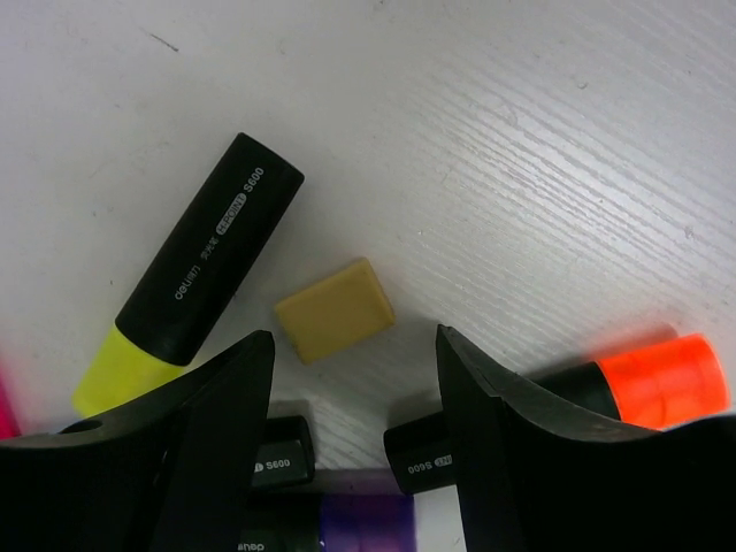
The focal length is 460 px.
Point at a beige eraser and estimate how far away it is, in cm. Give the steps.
Pixel: (343, 309)
Endpoints: (289, 336), (382, 289)
Size in pixels = √((382 − 289)² + (336 − 289)²) = 104 px
Physical size ≈ 3.3 cm
Depth = focal length × physical size / size in pixels = 460 × 3.3 / 104 = 14.6 cm
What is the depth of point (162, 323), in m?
0.139
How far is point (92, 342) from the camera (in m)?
0.159
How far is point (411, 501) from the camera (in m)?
0.154
